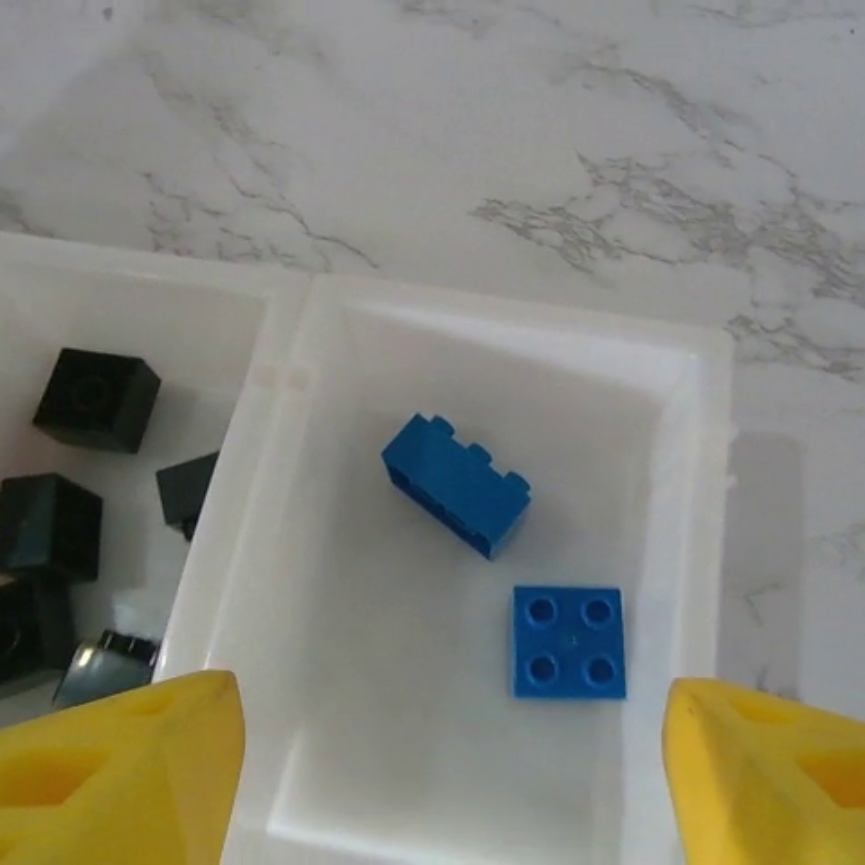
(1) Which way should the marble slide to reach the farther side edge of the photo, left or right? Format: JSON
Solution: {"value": "left"}
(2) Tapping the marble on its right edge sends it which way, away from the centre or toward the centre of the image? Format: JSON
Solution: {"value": "toward the centre"}
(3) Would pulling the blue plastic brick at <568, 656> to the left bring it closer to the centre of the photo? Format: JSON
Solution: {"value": "yes"}
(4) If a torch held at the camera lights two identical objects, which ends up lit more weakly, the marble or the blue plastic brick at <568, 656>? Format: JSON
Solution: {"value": "the marble"}
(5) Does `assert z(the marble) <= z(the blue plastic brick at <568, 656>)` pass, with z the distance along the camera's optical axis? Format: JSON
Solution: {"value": "no"}
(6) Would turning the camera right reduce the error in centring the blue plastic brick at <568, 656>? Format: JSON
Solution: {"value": "yes"}
